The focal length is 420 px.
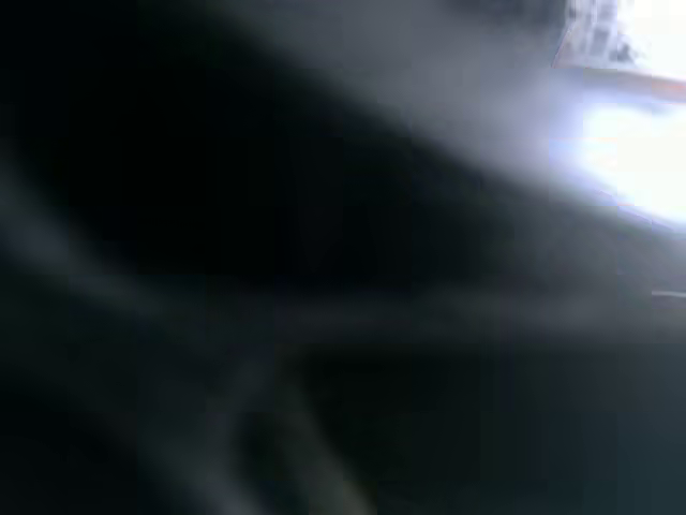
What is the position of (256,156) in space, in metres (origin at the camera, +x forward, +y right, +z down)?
(0.070, -0.014, -0.017)

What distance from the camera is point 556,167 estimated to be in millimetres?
98

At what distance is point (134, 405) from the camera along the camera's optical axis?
7.5 centimetres

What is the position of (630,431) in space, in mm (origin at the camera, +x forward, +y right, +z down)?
(67, 47, 28)

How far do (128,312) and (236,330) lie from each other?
21 mm

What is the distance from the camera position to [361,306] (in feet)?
0.232

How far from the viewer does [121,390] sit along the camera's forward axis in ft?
0.247

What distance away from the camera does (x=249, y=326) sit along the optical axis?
0.088 meters

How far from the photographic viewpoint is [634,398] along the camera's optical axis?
7.2cm

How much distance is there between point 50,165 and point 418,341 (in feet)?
0.248

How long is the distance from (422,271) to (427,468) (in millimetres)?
42

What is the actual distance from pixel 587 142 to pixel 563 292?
4.9 centimetres

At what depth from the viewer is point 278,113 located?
71 millimetres

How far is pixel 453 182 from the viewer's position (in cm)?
8.1

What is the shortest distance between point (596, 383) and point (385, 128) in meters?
0.060

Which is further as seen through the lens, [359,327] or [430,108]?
[430,108]

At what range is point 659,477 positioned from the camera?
61 mm

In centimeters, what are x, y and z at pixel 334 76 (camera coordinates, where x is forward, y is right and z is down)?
(7.8, -0.1, -3.3)

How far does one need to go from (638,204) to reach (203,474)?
11.4 centimetres
